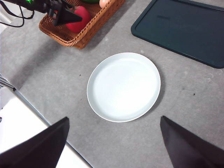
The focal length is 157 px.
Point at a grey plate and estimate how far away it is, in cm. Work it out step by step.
Pixel: (124, 86)
Endpoints: (86, 87), (160, 87)
Size in pixels = 160 − 86 = 74 px
True size ≈ 18.6 cm
Distance from the camera = focal length × true size / size in pixels = 157 × 18.6 / 74 = 39.5 cm
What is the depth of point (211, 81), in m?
0.345
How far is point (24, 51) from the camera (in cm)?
58.7
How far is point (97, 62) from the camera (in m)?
0.462
